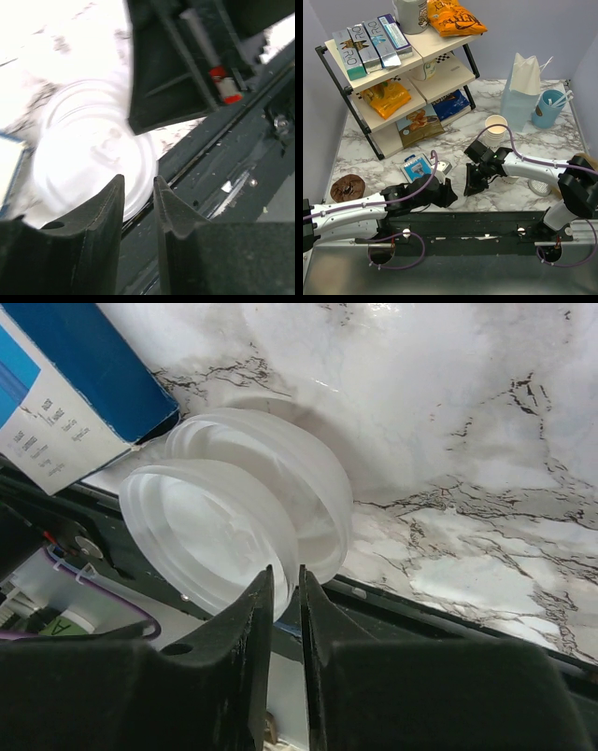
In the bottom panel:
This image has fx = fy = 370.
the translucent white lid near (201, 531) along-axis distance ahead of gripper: 0.034 meters.
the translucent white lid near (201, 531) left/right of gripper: Left.
